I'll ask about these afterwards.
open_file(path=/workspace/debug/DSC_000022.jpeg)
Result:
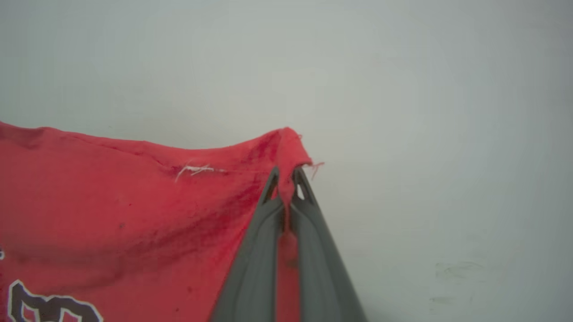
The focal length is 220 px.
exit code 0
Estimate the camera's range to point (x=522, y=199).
Point (x=522, y=199) sits about 13.9 in away.
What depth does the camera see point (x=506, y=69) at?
It's roughly 12.1 in from the lens.
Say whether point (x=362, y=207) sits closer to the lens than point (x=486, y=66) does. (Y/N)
N
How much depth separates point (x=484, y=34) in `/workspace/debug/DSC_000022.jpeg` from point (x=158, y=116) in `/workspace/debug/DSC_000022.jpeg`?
About 7.0 in further away.
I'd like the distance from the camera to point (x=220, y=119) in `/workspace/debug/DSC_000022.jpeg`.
Its depth is about 17.3 in.
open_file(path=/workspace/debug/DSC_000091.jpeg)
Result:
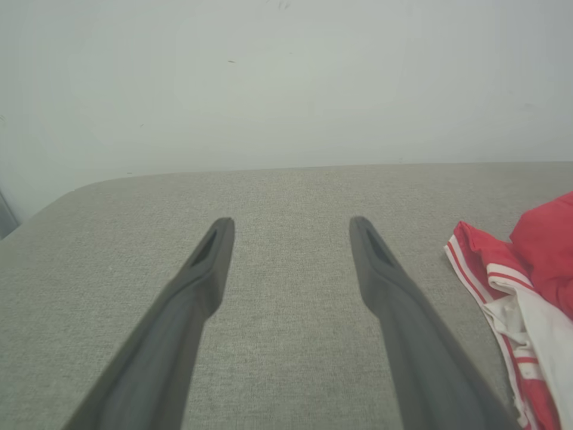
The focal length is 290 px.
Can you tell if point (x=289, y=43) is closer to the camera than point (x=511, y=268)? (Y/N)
N
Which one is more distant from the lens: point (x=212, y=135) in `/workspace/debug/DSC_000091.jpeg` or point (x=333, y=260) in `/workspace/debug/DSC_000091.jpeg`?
Looks like point (x=212, y=135) in `/workspace/debug/DSC_000091.jpeg`.
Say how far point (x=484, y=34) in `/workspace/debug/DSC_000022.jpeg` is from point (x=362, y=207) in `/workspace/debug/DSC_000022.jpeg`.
roughly 13.1 in
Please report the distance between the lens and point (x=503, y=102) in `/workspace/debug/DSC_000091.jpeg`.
Estimated at 23.9 in.
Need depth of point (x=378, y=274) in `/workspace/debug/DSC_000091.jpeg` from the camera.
Depth: 3.0 in.
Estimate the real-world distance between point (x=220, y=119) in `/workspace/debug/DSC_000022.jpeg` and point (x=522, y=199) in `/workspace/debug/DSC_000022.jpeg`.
The distance is about 22.1 in.
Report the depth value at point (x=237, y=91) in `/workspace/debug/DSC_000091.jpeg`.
Estimated at 23.8 in.
